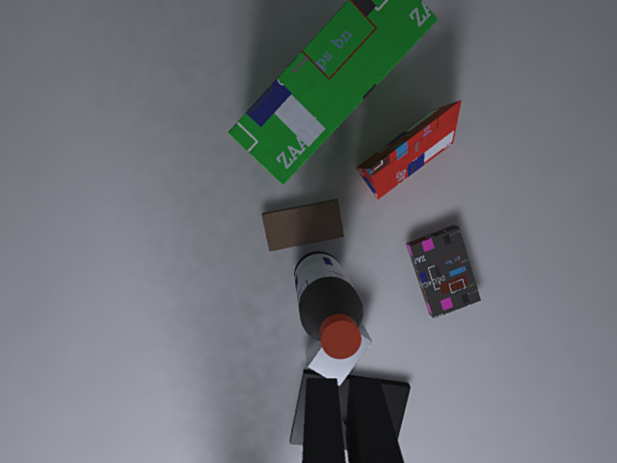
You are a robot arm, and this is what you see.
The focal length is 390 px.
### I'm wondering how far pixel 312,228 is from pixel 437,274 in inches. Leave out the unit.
6

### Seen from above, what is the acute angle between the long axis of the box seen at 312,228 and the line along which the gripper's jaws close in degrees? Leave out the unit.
11

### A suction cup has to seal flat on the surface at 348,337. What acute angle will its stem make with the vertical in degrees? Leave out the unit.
0

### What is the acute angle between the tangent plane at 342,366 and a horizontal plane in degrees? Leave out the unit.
0

